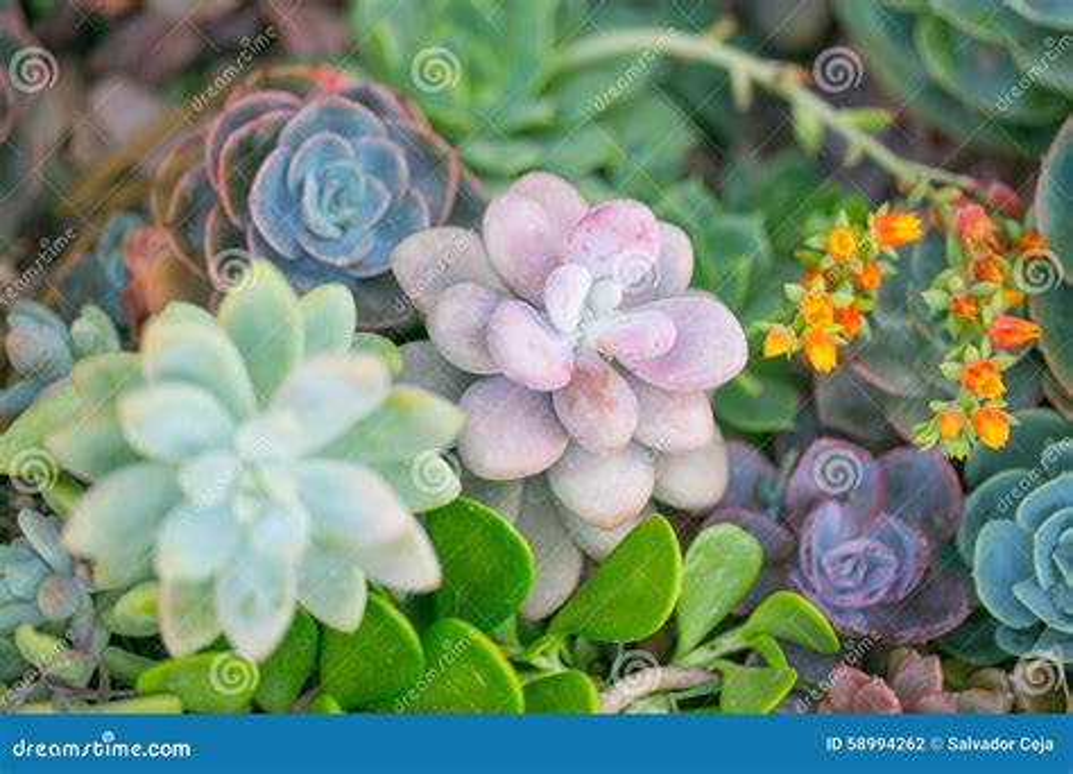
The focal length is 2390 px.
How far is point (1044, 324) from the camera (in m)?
0.594
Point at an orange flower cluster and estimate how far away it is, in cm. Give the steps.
Location: (979, 327)
Opposite edges: (963, 456), (997, 209)
Size in pixels = √((997 − 963)² + (456 − 209)²) = 249 px
Real size ≈ 6.1 cm
Distance = focal length × real size / size in pixels = 2390 × 6.1 / 249 = 58.6 cm
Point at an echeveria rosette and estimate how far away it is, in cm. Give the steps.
Location: (576, 358)
Opposite edges: (499, 200), (644, 508)
Size in pixels = √((644 − 499)² + (508 − 200)²) = 340 px
Real size ≈ 7.9 cm
Distance = focal length × real size / size in pixels = 2390 × 7.9 / 340 = 55.5 cm
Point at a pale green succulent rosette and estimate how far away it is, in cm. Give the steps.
Location: (256, 467)
Opposite edges: (66, 467), (447, 467)
Size in pixels = 447 − 66 = 381 px
Real size ≈ 8.2 cm
Distance = focal length × real size / size in pixels = 2390 × 8.2 / 381 = 51.4 cm
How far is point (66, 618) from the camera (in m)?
0.551
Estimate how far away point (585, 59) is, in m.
0.625
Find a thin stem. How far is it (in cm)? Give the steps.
Location: (764, 78)
Opposite edges: (587, 37), (972, 182)
Size in pixels = √((972 − 587)² + (182 − 37)²) = 411 px
Real size ≈ 10.7 cm
Distance = focal length × real size / size in pixels = 2390 × 10.7 / 411 = 62.2 cm
